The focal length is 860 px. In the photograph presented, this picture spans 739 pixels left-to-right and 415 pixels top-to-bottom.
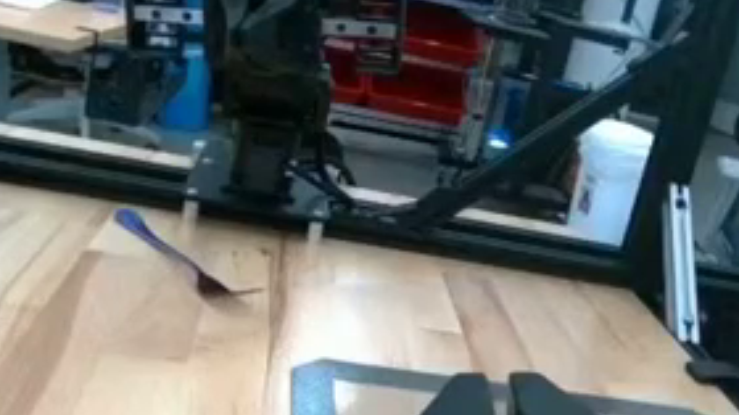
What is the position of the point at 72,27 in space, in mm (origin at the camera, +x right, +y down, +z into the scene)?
(-651, -392, 1961)

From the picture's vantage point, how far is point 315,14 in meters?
0.57

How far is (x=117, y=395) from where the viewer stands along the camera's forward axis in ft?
1.48

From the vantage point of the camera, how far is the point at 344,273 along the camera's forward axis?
2.268ft

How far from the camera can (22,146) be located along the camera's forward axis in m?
0.79

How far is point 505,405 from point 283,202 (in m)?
0.33

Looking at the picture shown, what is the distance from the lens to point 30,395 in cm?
43.7

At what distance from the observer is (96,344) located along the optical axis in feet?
1.64

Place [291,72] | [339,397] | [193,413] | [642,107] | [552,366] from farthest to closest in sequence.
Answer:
[642,107] > [291,72] > [552,366] > [339,397] > [193,413]

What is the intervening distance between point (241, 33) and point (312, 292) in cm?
19.8

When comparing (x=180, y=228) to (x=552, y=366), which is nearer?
(x=552, y=366)

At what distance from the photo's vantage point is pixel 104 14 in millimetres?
2304

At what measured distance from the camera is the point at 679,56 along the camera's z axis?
29.12 inches

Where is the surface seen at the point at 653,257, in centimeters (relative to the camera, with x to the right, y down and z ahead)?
(26.9, 4.8, 79.0)

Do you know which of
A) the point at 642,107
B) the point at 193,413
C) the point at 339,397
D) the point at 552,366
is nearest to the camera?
the point at 193,413

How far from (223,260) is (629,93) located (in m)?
0.38

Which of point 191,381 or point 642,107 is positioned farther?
point 642,107

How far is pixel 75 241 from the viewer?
2.101ft

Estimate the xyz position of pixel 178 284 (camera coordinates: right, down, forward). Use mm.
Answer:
(-133, 55, 608)

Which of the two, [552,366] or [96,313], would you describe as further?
[552,366]

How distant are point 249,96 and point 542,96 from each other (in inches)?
121.50

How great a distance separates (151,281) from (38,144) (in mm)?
270

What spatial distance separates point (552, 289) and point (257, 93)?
0.31 m
